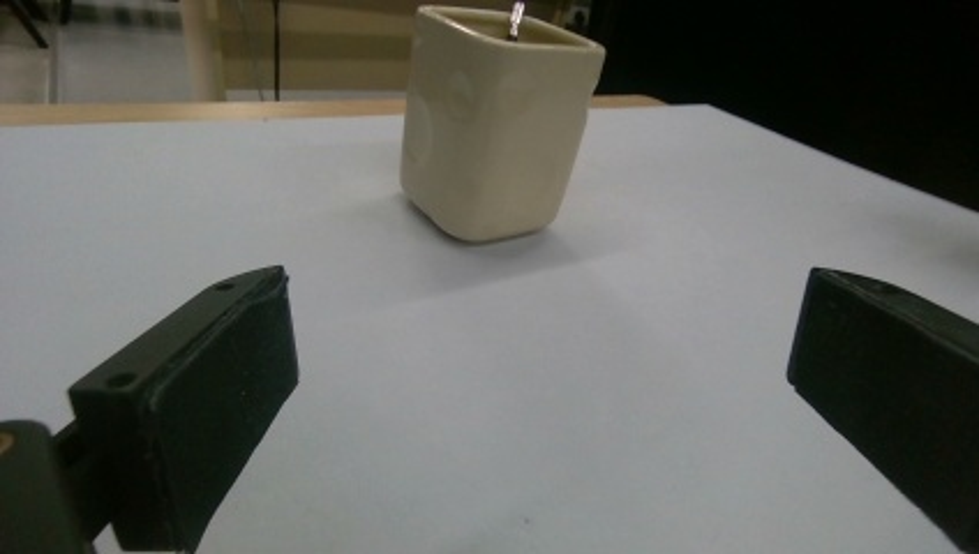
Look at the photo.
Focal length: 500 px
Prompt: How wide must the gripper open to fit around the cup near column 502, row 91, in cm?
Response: approximately 9.4 cm

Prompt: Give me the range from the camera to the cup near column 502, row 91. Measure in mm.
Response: approximately 226 mm

